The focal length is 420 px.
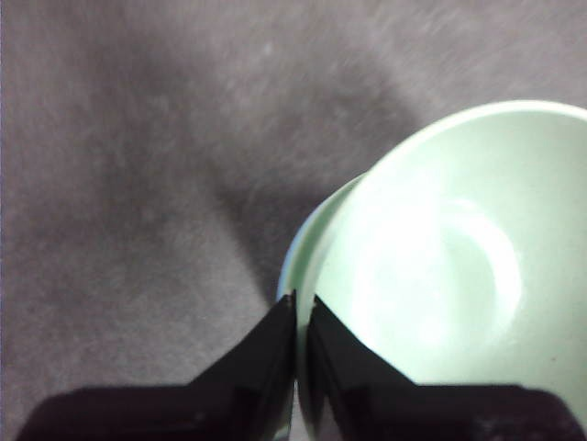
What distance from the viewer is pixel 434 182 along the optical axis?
160 mm

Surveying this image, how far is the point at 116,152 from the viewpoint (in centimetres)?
24.7

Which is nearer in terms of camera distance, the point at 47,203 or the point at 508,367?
the point at 508,367

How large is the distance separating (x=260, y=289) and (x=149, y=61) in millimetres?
157

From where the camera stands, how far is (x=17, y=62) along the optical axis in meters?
0.244

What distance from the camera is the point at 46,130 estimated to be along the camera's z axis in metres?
0.241

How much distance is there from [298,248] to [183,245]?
0.072 m

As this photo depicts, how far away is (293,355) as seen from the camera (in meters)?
0.116

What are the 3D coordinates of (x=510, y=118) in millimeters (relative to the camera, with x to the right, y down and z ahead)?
(66, -32, 132)

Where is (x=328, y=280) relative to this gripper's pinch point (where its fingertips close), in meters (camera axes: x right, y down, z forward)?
(0.011, -0.004, 0.024)

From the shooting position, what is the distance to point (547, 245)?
170mm

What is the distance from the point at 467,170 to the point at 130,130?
0.630 feet

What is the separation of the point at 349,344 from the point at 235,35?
0.786 ft

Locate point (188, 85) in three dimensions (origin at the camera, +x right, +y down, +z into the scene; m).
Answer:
(-0.070, -0.085, 0.262)

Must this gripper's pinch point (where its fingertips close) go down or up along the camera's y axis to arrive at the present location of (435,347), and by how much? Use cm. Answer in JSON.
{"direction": "down", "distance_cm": 2.6}

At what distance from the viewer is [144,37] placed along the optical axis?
26.2 centimetres

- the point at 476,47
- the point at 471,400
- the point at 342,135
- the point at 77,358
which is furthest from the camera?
the point at 476,47

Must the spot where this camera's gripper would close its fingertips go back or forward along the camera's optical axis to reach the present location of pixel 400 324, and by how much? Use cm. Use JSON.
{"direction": "forward", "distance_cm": 4.1}

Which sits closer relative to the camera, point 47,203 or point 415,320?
point 415,320

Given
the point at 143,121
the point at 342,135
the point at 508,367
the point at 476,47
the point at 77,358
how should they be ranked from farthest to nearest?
the point at 476,47, the point at 342,135, the point at 143,121, the point at 77,358, the point at 508,367

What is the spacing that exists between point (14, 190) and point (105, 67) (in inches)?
3.50

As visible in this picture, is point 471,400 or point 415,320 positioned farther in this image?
point 415,320

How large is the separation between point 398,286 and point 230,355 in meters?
0.100

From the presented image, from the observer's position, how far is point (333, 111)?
278 mm

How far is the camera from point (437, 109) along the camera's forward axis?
29.4 centimetres

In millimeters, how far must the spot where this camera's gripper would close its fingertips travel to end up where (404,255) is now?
60

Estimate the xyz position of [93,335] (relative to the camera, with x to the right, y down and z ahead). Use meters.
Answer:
(-0.113, 0.063, 0.229)
